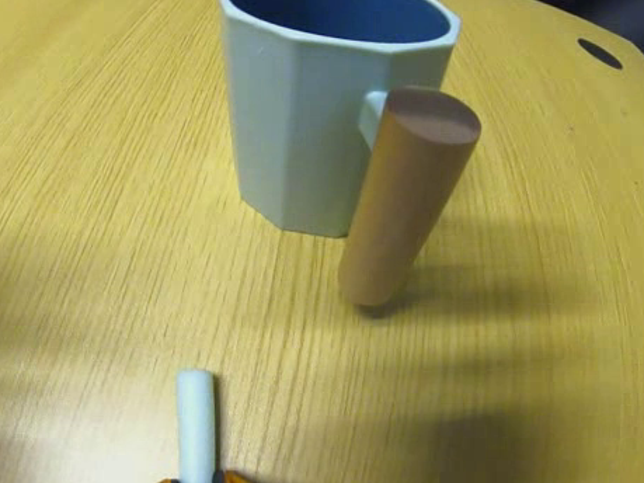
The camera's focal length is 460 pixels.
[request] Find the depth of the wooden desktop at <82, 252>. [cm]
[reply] Looks like 17.7 cm.
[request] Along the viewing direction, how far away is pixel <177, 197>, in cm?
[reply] Somewhere near 19.9 cm.
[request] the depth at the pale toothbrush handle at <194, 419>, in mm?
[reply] Approximately 134 mm.
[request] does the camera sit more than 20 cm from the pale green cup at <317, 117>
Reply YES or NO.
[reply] NO
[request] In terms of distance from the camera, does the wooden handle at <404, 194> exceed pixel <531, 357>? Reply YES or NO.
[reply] NO
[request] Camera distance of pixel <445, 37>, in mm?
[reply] I'd say 126 mm.
